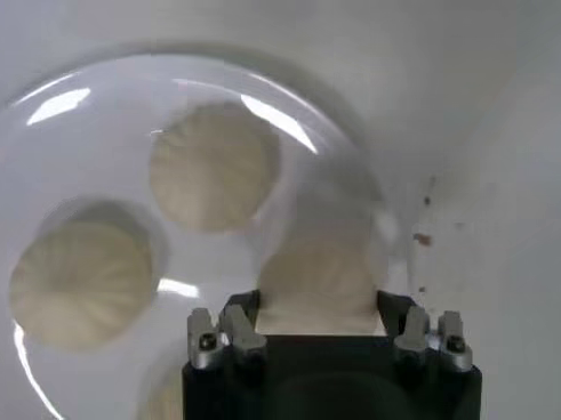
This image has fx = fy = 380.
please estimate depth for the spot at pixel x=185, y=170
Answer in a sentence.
The estimated depth of the spot at pixel x=185, y=170 from the camera is 26 cm.
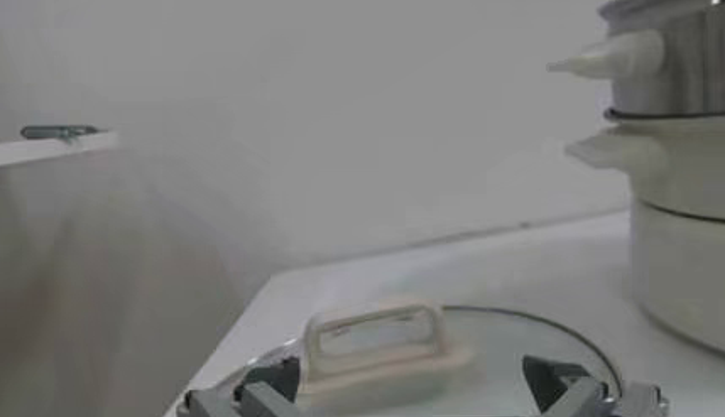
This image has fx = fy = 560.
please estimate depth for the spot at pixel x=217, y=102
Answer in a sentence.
The estimated depth of the spot at pixel x=217, y=102 from the camera is 71 cm.
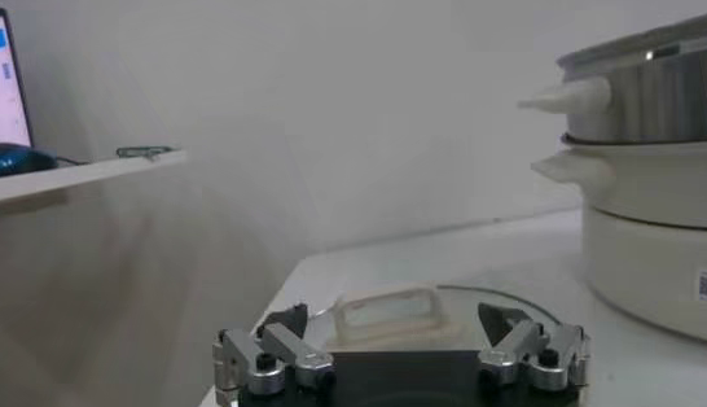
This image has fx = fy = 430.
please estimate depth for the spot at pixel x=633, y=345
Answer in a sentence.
The estimated depth of the spot at pixel x=633, y=345 from the camera is 31 cm.
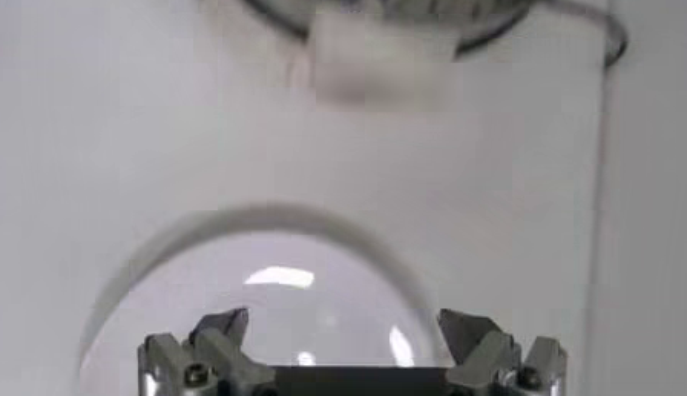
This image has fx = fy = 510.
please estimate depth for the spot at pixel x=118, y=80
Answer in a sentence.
The estimated depth of the spot at pixel x=118, y=80 from the camera is 44 cm.
